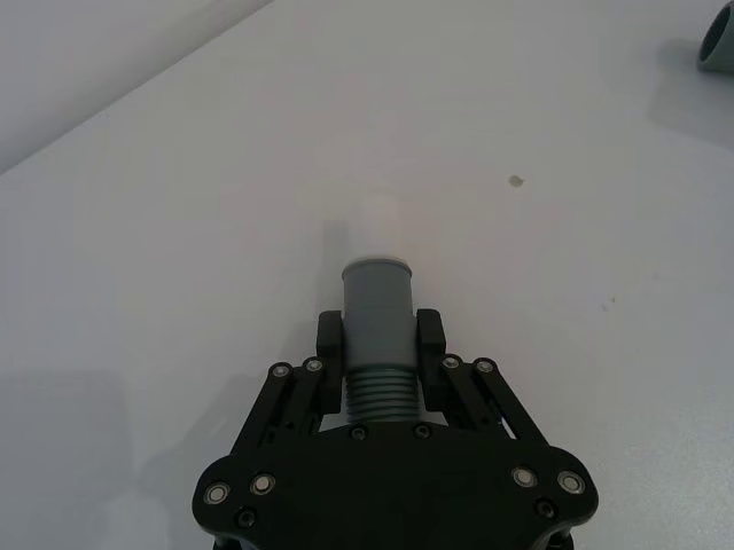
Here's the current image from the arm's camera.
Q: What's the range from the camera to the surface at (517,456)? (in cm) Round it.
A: It's roughly 10 centimetres from the lens.
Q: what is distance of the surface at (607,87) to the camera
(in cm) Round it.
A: That's 22 centimetres.
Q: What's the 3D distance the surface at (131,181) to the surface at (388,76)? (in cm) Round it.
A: approx 14 centimetres
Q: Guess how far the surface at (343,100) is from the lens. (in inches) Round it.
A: Looks like 9 inches.
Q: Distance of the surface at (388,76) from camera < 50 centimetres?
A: yes
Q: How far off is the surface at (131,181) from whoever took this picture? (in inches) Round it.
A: Roughly 9 inches.
